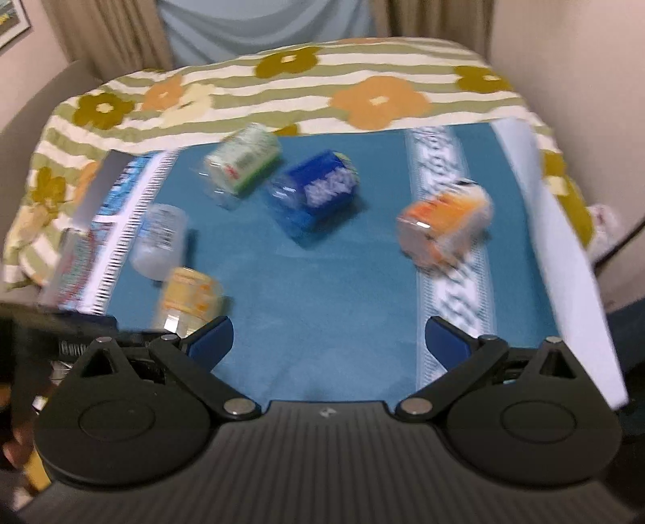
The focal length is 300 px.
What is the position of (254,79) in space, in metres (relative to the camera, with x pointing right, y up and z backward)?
(-0.261, 0.616, -0.954)

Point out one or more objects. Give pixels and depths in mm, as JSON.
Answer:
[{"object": "orange cup", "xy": [443, 224], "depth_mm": 249}, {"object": "cloth", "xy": [331, 282], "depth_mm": 296}, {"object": "yellow cup", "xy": [189, 296], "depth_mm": 247}, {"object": "blue cup", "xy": [315, 193], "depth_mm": 291}]

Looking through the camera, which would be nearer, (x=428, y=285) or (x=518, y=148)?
(x=428, y=285)

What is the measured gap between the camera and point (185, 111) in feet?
3.063

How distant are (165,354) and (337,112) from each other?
2.671 ft

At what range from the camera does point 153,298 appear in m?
0.316

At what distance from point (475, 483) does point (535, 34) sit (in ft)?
3.945

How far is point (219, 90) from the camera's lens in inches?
37.46

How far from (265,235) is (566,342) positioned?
323 mm

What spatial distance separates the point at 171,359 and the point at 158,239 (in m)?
0.264

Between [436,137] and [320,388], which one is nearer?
[320,388]

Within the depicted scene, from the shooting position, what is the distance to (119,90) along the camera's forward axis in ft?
3.539

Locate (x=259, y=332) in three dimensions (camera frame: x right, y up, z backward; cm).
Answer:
(-6.5, -8.2, -27.7)

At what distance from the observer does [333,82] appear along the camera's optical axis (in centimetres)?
86.2

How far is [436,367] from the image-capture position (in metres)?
0.235

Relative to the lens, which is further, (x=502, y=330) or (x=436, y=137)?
(x=436, y=137)

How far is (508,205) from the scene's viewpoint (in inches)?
12.25

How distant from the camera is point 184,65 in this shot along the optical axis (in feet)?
4.552
